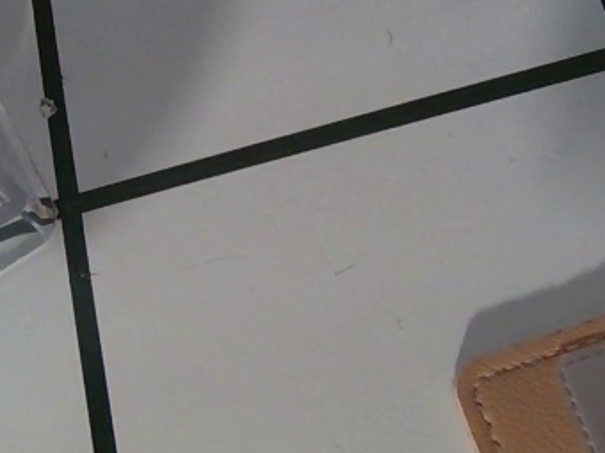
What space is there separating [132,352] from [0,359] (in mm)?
24

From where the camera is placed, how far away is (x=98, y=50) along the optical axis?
0.134m

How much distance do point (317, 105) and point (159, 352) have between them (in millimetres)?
51

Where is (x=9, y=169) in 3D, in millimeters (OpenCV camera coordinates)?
(-52, -10, 123)

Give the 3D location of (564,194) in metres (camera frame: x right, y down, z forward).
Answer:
(0.041, -0.005, 0.115)

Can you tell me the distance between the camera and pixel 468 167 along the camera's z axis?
0.118 m

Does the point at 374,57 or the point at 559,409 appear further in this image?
the point at 374,57

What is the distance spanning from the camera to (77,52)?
0.442ft

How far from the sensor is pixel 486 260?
11.3cm

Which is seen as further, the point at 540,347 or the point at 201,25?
the point at 201,25

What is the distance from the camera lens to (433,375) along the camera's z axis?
10.8 centimetres

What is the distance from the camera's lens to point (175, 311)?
0.382ft

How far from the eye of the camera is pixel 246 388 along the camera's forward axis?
11.1cm

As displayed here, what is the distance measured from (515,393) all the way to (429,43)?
0.061m

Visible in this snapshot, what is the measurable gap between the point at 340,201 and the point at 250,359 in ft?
0.099

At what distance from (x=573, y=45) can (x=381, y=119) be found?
0.034 metres

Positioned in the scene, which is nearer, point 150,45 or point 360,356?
point 360,356

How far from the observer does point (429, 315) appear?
0.111 metres

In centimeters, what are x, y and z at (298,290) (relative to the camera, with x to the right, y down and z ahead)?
(-0.1, 1.1, 11.5)

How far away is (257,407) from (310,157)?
0.043 meters

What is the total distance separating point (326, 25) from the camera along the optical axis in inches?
5.11
